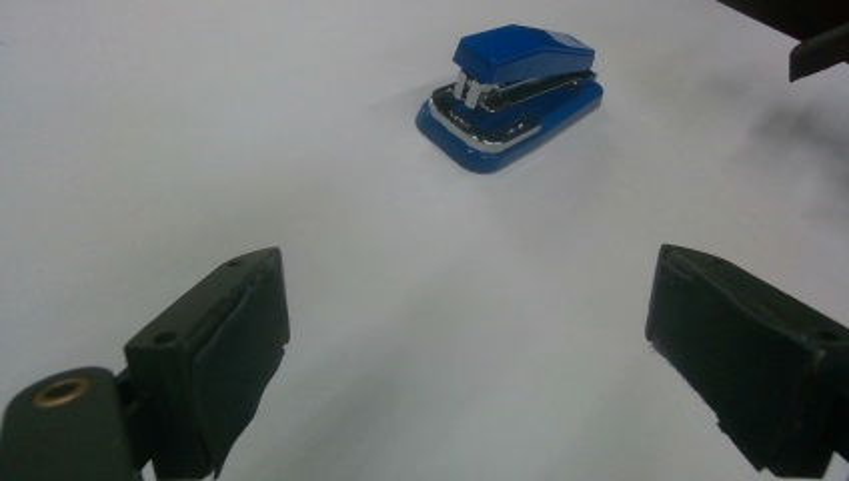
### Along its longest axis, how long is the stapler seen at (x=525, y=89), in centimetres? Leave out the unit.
10.6

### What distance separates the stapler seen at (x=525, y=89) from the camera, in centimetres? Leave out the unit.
24.3

